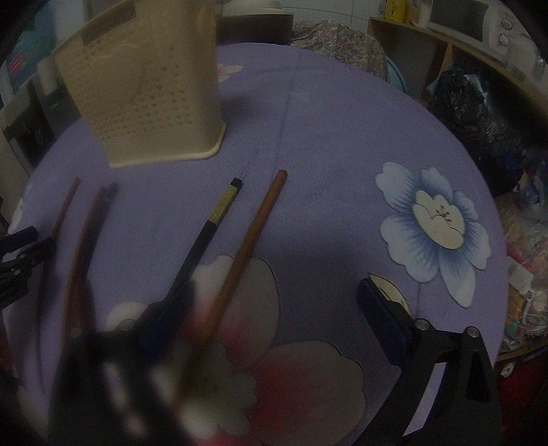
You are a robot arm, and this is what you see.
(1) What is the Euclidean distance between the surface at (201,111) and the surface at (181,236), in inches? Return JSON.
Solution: {"result_in": 3.7}
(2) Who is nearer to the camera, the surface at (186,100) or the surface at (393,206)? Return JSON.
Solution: {"result": "surface at (186,100)"}
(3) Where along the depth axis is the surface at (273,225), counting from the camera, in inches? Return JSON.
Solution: {"result_in": 5.4}
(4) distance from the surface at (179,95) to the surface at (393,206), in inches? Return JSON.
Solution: {"result_in": 7.2}
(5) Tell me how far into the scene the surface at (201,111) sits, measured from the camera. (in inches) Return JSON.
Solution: {"result_in": 5.5}
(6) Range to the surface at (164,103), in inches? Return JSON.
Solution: {"result_in": 4.9}
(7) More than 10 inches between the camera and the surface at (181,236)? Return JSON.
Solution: {"result": false}
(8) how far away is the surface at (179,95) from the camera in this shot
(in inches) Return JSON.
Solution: {"result_in": 4.8}
